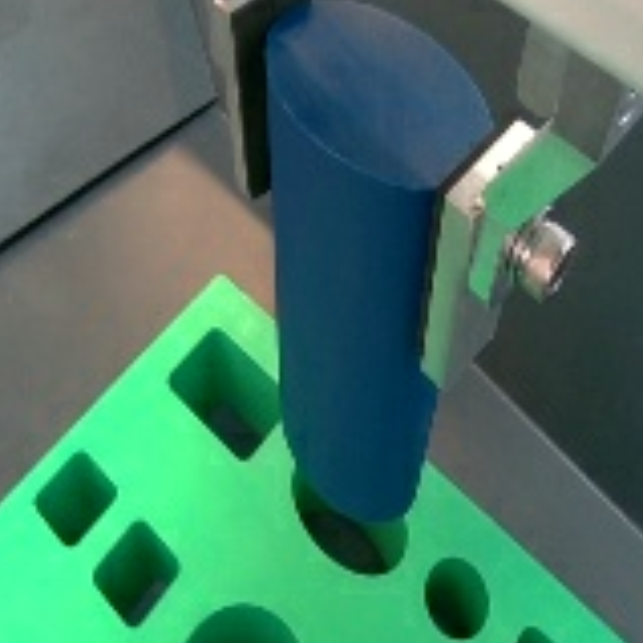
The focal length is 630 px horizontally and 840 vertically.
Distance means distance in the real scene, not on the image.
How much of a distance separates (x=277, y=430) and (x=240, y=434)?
0.061m

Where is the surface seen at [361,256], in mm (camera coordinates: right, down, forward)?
(8, -10, 132)

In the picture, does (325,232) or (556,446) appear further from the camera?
(556,446)

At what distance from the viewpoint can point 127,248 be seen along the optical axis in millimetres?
404

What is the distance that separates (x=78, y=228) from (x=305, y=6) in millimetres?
304

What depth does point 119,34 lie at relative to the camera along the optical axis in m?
0.436

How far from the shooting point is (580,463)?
341 mm

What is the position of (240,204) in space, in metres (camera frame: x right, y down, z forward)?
(-0.054, -0.058, 0.427)

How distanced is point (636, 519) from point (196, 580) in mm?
230

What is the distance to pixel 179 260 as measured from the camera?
1.315 ft

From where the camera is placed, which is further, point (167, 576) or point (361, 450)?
point (167, 576)

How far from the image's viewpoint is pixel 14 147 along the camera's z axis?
15.72 inches

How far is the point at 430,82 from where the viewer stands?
0.135 meters

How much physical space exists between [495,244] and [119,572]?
21.6 centimetres

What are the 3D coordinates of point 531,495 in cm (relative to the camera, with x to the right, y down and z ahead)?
(11.3, 7.0, 33.3)

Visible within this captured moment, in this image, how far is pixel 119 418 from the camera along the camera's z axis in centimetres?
28.7

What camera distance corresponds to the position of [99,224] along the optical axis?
41.2cm

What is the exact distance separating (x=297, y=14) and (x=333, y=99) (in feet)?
0.079

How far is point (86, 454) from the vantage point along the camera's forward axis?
27.9 cm

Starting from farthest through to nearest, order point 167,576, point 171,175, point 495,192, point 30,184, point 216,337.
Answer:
1. point 171,175
2. point 30,184
3. point 216,337
4. point 167,576
5. point 495,192

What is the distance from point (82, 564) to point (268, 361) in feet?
0.351

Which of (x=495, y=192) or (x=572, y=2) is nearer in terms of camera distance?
(x=572, y=2)

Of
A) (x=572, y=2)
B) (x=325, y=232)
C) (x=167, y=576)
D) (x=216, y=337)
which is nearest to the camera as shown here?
(x=572, y=2)
